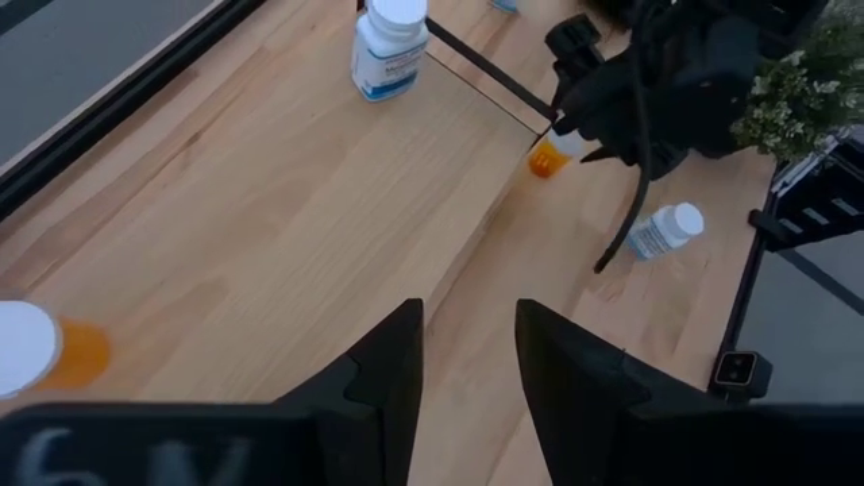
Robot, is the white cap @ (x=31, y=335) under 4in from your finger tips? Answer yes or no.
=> No.
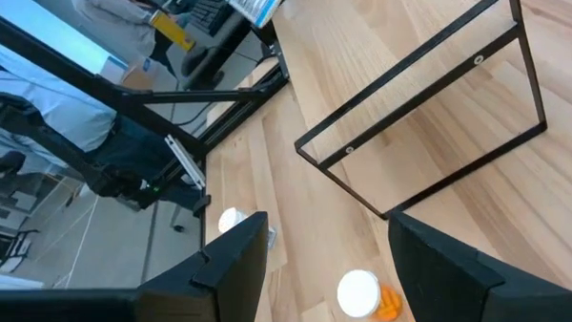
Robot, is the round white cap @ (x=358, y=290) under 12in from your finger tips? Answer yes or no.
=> Yes.
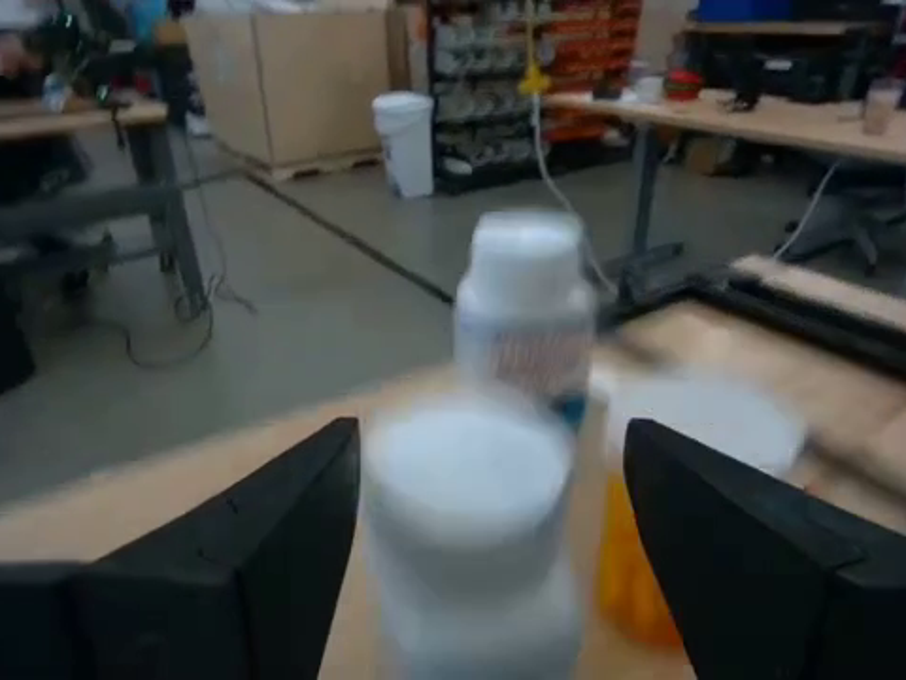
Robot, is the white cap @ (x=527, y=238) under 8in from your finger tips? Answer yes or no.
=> Yes.
